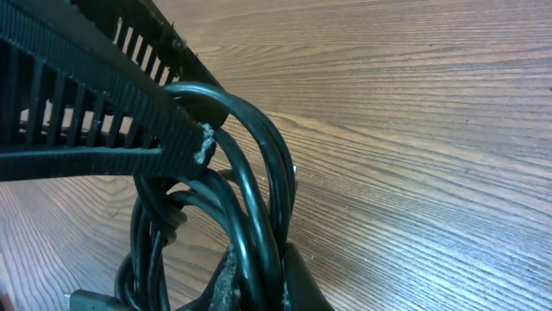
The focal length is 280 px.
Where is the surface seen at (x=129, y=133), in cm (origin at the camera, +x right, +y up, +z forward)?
(-4.4, 0.6, 8.5)

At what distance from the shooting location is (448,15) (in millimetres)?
314

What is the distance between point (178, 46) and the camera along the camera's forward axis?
112 millimetres

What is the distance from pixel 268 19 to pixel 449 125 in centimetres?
35.9

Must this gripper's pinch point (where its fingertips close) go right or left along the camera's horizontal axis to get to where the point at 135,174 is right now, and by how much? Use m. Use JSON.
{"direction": "left", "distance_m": 0.044}

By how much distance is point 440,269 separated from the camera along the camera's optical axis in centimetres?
19.1

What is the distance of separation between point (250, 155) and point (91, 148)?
24.3 centimetres

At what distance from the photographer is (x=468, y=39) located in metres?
0.284

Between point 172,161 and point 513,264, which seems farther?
point 513,264

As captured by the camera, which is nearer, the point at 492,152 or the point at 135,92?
the point at 135,92

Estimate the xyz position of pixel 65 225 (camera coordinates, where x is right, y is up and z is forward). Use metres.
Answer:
(-0.304, -0.105, 0.406)

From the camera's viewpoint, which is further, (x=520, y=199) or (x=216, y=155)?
(x=216, y=155)

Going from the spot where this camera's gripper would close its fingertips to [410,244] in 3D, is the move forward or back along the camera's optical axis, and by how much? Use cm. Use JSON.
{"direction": "forward", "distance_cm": 11.2}

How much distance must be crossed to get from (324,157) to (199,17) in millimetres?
513

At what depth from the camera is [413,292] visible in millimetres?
190

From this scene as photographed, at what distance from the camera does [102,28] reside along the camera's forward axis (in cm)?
10.8

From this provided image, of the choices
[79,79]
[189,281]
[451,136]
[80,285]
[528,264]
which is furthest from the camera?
[80,285]

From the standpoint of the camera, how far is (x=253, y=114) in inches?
3.85

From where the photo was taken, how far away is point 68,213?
1.375ft

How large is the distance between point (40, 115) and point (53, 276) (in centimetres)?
38.8

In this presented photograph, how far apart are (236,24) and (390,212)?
1.477 feet

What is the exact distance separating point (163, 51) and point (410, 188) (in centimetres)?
20.7

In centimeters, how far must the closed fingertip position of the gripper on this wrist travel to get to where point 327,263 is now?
14.7

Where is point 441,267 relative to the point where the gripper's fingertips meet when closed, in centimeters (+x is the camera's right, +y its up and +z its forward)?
(11.5, -4.3, 9.6)

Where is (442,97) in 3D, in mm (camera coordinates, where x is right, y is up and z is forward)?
(158, 53, 261)

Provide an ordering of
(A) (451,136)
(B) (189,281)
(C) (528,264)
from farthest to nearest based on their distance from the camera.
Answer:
(B) (189,281), (A) (451,136), (C) (528,264)

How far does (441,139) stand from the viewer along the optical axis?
9.43 inches
